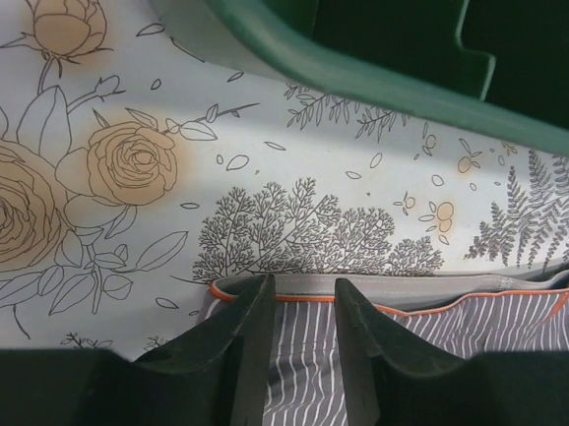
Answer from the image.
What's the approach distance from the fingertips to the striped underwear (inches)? ~1.2 inches
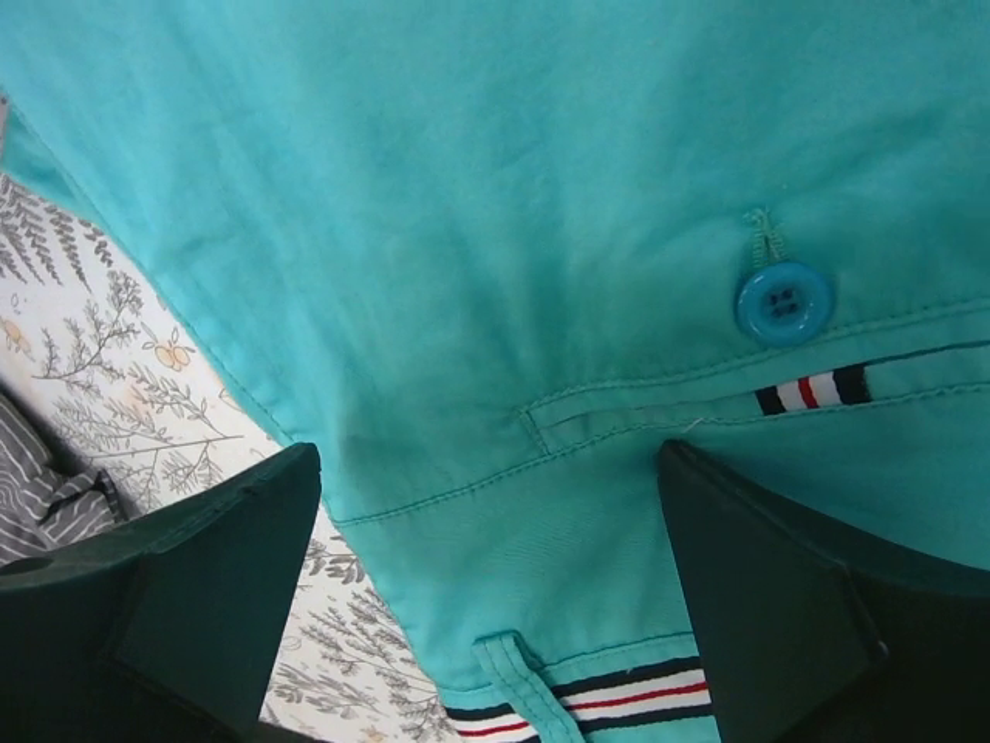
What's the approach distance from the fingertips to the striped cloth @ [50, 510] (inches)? ~2.2 inches
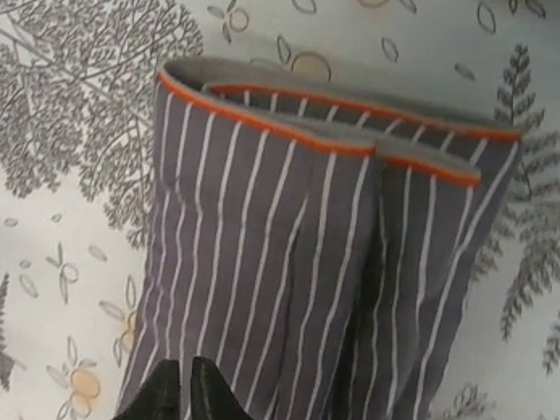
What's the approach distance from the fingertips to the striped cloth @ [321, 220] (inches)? ~0.7 inches
